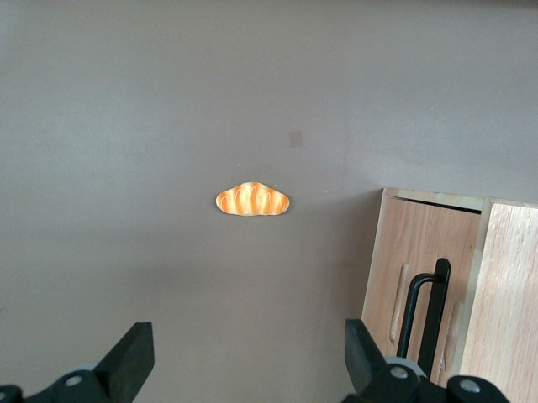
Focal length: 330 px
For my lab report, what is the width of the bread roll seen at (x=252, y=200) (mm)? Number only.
62

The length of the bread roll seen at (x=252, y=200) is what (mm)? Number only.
135

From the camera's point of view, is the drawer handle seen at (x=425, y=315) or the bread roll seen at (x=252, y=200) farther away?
bread roll

